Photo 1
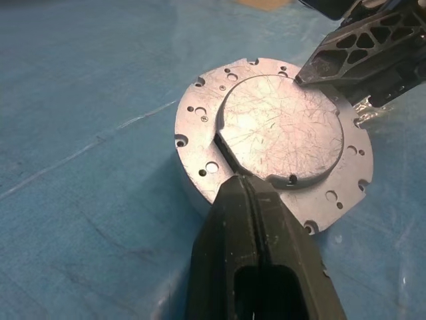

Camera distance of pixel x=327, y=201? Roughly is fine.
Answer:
11 centimetres
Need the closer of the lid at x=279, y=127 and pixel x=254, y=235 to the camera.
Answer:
pixel x=254, y=235
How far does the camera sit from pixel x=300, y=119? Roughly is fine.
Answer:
12 centimetres
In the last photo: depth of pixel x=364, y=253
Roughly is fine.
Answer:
13 centimetres
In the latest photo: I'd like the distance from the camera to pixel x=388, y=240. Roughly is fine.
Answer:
14 centimetres
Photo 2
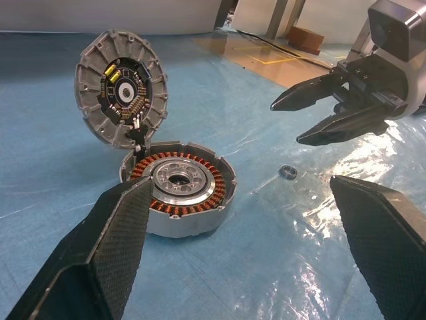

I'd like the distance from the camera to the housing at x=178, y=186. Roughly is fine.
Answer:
22 centimetres
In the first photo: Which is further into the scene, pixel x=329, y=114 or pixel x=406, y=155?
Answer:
pixel x=406, y=155
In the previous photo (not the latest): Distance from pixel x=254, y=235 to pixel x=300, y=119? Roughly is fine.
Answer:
8 centimetres
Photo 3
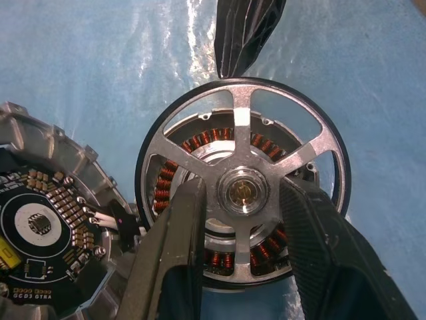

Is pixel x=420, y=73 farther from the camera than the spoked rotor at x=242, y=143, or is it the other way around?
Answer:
pixel x=420, y=73
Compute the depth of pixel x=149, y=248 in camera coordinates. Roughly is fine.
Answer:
7 centimetres
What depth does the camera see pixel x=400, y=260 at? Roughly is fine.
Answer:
14 centimetres
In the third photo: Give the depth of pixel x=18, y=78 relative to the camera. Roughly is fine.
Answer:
24 centimetres
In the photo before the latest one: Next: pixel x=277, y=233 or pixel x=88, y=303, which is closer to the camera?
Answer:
pixel x=88, y=303
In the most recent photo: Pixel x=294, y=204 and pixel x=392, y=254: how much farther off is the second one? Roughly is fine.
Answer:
6 centimetres
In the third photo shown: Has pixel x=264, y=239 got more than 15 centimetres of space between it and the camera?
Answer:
no
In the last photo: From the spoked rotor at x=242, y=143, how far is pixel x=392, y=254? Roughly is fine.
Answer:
11 centimetres
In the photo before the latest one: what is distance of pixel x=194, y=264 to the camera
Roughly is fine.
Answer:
19 centimetres
